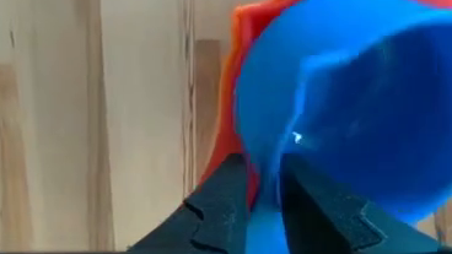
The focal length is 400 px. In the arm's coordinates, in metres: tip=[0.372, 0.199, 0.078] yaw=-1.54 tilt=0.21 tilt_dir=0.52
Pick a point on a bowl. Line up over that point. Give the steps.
Bowl: pixel (267, 179)
Where the gripper would land: (266, 168)
Gap right in the image ≈ 0.000 m
Gap up in the image ≈ 0.001 m
Image right, in the arm's axes = (cos(yaw), sin(yaw)) = (cos(-1.54), sin(-1.54)) = (0.031, -1.000)
Image up, in the arm's axes = (-sin(yaw), cos(yaw)) = (1.000, 0.031)
Move = gap right · image right + gap up · image up = 0.000 · (0.031, -1.000) + 0.001 · (1.000, 0.031) = (0.001, 0.000) m
Target = tip + move = (0.372, 0.199) + (0.001, 0.000) = (0.373, 0.199) m
Distance to move = √(0.001² + 0.000²) = 0.001 m
Already lined up (within 0.02 m)? 0.001 < 0.02, so yes
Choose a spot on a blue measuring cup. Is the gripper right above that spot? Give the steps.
Blue measuring cup: pixel (381, 112)
Where the gripper would land: (266, 168)
Gap right in the image ≈ 0.040 m
Gap up in the image ≈ 0.009 m
Image right, in the arm's axes = (cos(yaw), sin(yaw)) = (cos(-1.54), sin(-1.54)) = (0.031, -1.000)
Image up, in the arm's axes = (-sin(yaw), cos(yaw)) = (1.000, 0.031)
Move = gap right · image right + gap up · image up = 0.040 · (0.031, -1.000) + 0.009 · (1.000, 0.031) = (0.010, -0.040) m
Target = tip + move = (0.372, 0.199) + (0.010, -0.040) = (0.382, 0.159) m
Distance to move = √(0.010² + (-0.040)²) = 0.041 m
Lined up (within 0.02 m)? 0.041 ≥ 0.02, so no
